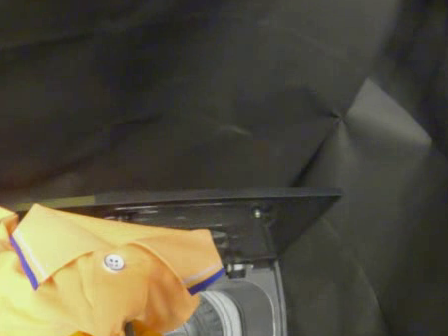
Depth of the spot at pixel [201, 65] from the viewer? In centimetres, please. 68.2 cm
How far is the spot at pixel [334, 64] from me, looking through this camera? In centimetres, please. 61.8 cm
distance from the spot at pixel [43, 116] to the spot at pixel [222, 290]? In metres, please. 0.572 m
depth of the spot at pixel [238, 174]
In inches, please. 38.9 in
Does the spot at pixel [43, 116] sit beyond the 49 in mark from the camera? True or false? false
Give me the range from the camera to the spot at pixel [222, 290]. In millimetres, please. 487 mm
